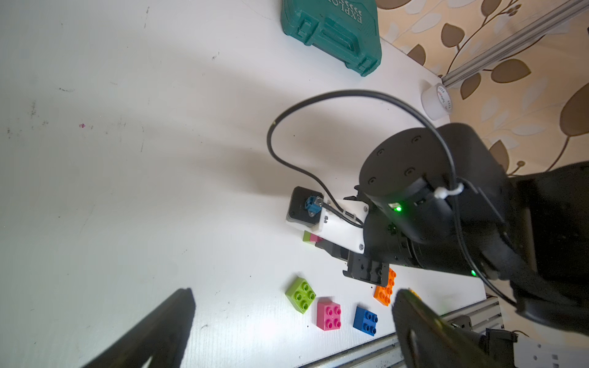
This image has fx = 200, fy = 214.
Operator: Does the small orange brick seen at (383, 293) lie within pixel columns 0 to width / 2?
Robot: no
Operator: Suppose a toy car drives from the small orange brick seen at (383, 293) straight to the photo's left side. Does it have to cross the middle of the photo?
Robot: yes
